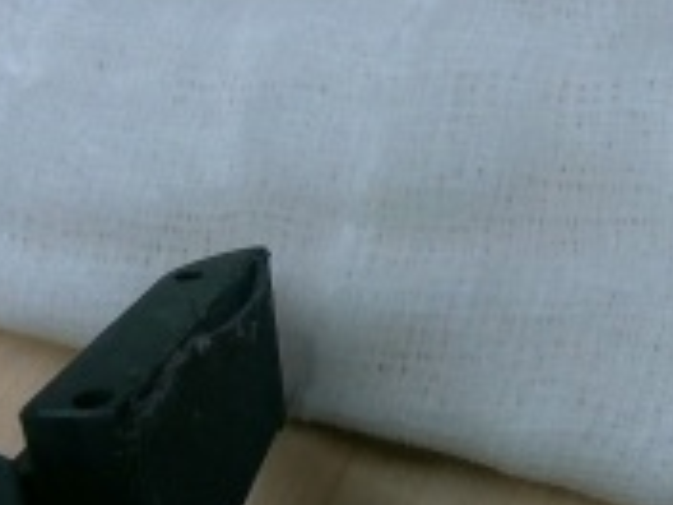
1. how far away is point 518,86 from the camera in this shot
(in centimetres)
I'd say 10.4 cm.
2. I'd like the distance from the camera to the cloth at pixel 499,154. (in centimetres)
10.0 cm, roughly.
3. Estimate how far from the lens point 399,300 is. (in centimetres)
It's 9.7 cm away.
